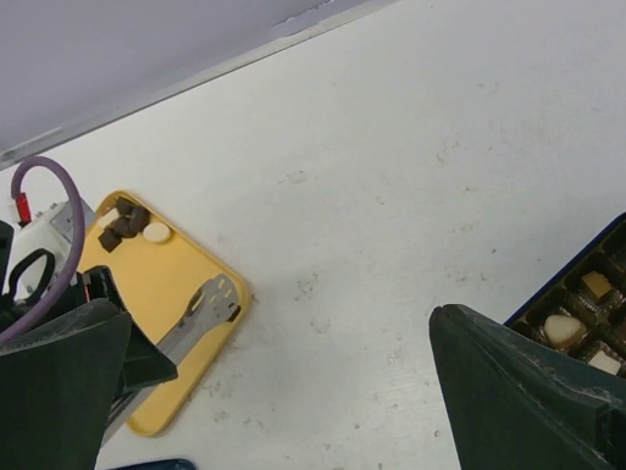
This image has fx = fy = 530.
Depth reading at the surface at x=454, y=385? No need to be exact. Write numbers in words.
one hundred thirty-four millimetres
Depth reading at the surface at x=381, y=314? No need to be exact. Write numbers in words.
five hundred fifty-seven millimetres
Depth reading at the surface at x=516, y=256? No need to be exact. Write numbers in words.
five hundred twenty-six millimetres
